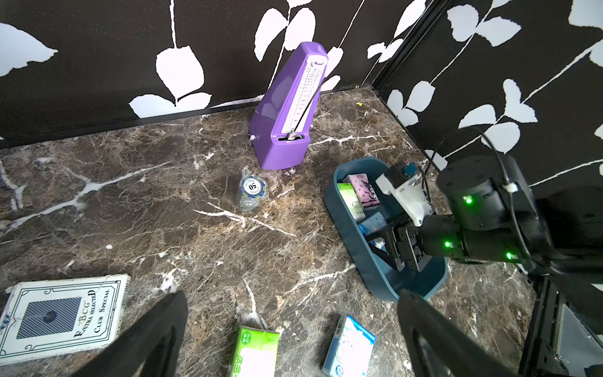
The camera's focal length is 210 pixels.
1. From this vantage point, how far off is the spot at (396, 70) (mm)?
The spot at (396, 70) sits about 723 mm away.
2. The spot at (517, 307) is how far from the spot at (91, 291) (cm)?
approx 79.8 cm
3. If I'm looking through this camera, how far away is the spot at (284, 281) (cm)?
It's 32.7 cm away.
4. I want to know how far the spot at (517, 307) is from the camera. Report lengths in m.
Looks like 0.491 m.
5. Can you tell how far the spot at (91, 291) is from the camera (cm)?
It's about 22.9 cm away.
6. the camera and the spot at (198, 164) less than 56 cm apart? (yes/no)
yes
